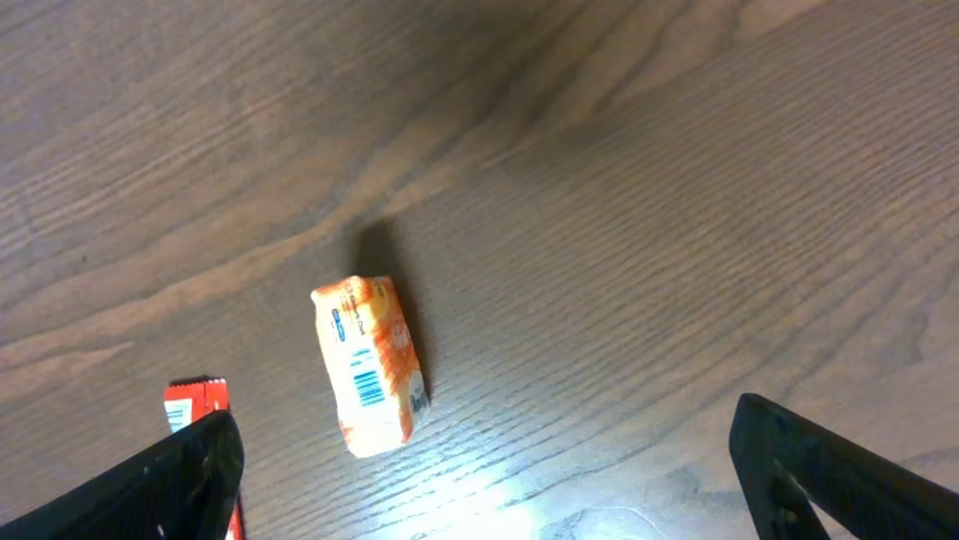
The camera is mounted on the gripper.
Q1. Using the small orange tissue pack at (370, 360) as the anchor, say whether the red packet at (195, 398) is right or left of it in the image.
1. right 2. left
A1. 2

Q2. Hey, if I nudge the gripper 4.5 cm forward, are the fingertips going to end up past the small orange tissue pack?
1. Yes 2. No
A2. 2

